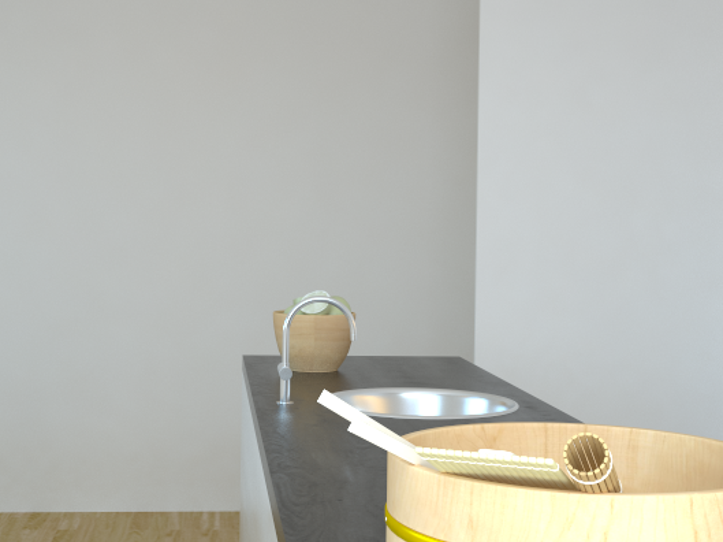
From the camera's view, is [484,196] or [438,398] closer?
[438,398]

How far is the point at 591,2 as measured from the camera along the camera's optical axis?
4.28 metres

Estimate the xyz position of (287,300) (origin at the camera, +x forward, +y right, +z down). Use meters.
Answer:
(5.55, -0.34, 0.13)

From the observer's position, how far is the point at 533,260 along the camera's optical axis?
4293 mm

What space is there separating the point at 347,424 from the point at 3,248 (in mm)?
3597

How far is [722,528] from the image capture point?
103 centimetres

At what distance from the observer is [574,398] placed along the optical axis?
433cm

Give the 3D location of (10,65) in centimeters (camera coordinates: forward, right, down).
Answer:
(536, -158, -93)

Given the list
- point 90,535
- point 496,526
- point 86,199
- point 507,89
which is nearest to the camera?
point 496,526

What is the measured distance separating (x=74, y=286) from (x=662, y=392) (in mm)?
2616

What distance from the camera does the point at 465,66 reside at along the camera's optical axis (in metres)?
5.61

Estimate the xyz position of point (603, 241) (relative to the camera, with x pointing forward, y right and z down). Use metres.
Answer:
(4.32, 0.86, -0.11)

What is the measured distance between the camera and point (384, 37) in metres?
5.56

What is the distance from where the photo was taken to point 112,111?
5.42m

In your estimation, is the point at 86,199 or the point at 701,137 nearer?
the point at 701,137

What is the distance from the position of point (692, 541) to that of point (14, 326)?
475 centimetres

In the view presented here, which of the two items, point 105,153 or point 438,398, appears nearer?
point 438,398

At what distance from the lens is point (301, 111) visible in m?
5.52

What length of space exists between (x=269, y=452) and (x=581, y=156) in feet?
8.72

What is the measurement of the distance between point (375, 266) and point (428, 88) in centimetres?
86

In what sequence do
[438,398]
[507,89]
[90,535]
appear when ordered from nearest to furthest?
1. [438,398]
2. [507,89]
3. [90,535]

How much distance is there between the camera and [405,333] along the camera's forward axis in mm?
5622

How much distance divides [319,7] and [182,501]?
92.1 inches
